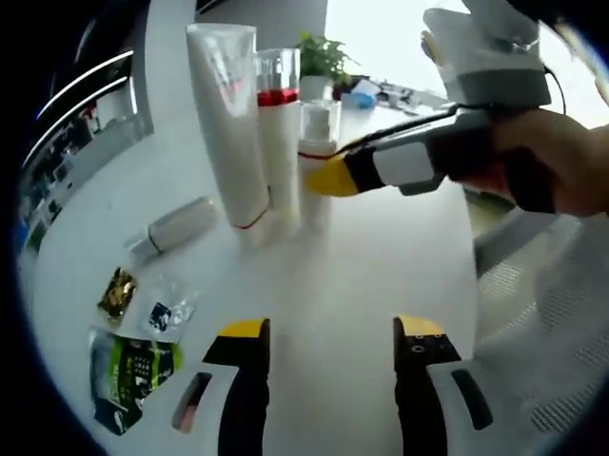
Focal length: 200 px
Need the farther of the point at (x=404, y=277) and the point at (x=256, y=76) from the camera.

the point at (x=404, y=277)

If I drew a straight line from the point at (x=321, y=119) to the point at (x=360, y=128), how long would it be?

413mm

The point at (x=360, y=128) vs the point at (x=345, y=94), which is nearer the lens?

the point at (x=360, y=128)

